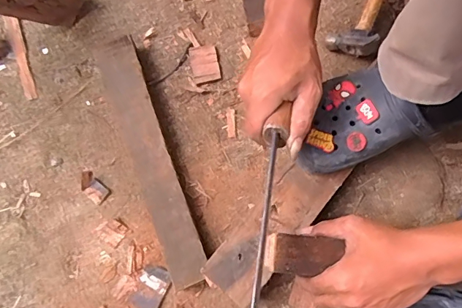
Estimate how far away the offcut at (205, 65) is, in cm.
60.5
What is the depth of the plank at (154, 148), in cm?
54.0
